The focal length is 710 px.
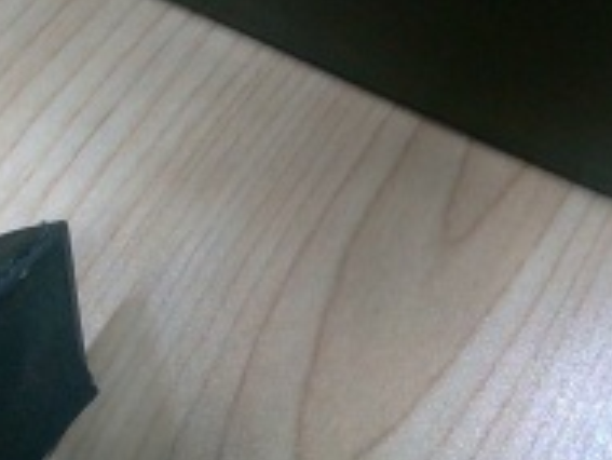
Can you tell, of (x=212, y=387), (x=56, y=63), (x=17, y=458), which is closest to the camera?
(x=17, y=458)

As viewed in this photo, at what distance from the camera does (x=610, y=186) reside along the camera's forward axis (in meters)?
0.100

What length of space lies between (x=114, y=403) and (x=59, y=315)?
0.79 inches

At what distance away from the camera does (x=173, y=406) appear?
3.74 inches

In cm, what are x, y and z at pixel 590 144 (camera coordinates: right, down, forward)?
(3.9, -1.2, 9.3)

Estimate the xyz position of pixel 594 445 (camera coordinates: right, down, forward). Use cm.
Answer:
(3.8, 2.8, 8.9)

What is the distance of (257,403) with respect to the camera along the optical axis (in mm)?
94

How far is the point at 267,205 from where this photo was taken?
10.7cm

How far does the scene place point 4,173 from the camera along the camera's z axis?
0.112 meters

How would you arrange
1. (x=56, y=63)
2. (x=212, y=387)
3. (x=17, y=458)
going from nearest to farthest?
(x=17, y=458)
(x=212, y=387)
(x=56, y=63)

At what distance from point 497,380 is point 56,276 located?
57mm

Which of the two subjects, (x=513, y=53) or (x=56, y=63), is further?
(x=56, y=63)

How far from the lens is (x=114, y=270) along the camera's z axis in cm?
10.4

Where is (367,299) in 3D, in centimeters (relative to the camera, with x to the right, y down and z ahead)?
(0.9, 1.0, 9.9)

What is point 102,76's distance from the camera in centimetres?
11.9

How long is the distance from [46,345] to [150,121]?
47 millimetres

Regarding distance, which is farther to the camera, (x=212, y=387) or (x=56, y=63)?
(x=56, y=63)

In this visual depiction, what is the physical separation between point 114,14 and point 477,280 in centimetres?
7.7

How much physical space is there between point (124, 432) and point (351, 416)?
0.030 m

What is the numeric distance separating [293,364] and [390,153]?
0.036 m

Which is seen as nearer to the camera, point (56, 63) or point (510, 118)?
point (510, 118)

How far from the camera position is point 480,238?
0.335 ft

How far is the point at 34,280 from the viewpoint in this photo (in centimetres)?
7.6
